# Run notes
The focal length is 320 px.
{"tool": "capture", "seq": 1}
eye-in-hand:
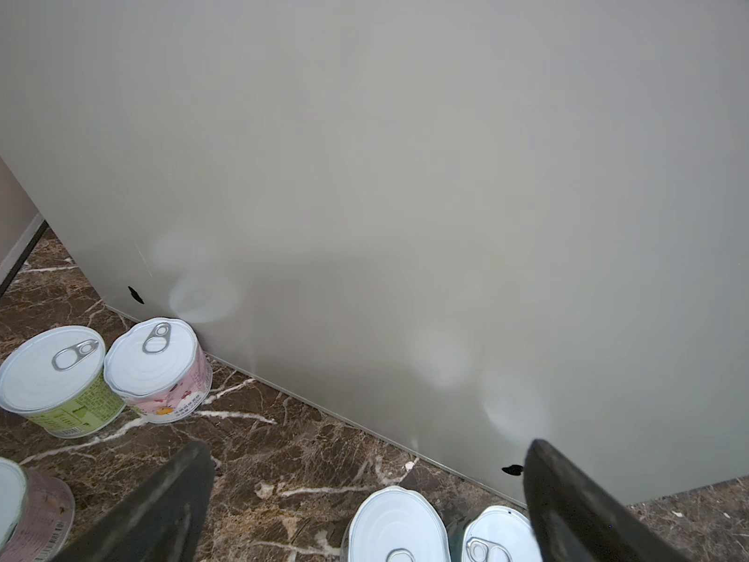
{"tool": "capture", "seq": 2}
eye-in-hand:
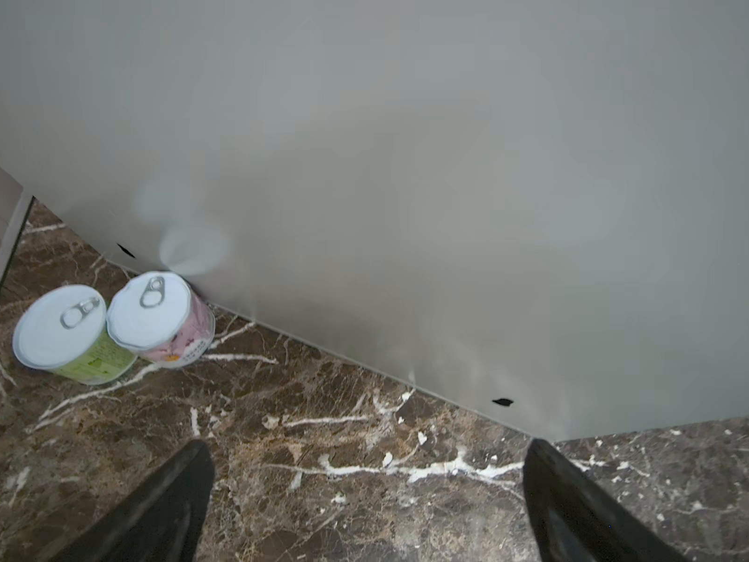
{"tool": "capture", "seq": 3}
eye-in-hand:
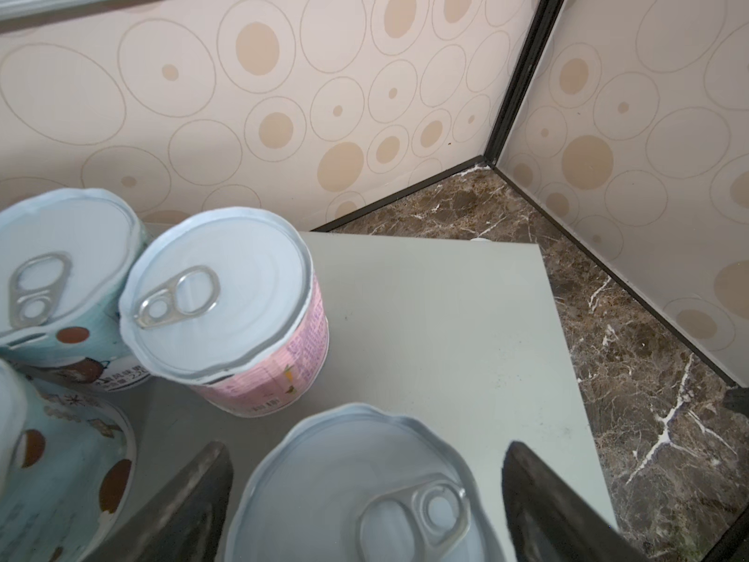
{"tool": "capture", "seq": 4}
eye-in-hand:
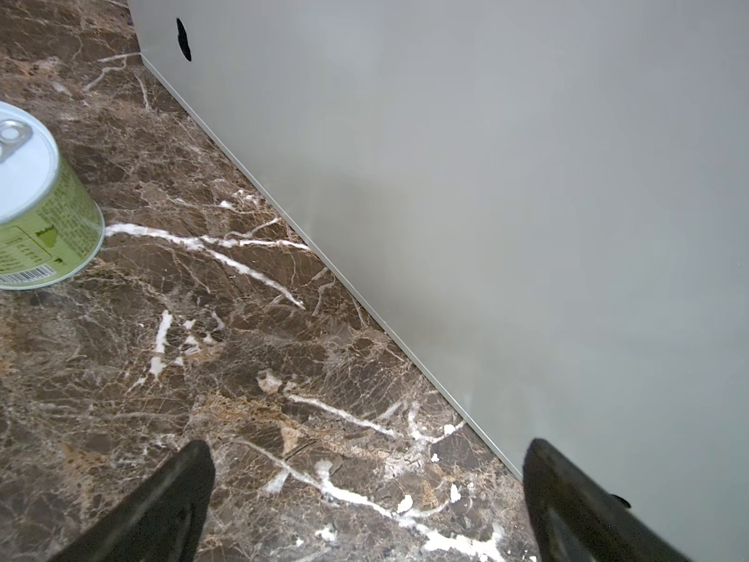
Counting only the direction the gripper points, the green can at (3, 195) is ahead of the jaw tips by 9.4 centimeters.
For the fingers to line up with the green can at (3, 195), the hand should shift 17.3 centimeters left.
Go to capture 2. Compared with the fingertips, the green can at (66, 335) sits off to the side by 26.8 centimeters left.
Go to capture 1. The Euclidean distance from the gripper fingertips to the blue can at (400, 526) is 18.4 centimeters.
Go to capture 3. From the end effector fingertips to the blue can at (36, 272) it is 15.0 centimeters.
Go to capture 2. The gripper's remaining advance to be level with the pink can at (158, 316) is 19.2 centimeters.
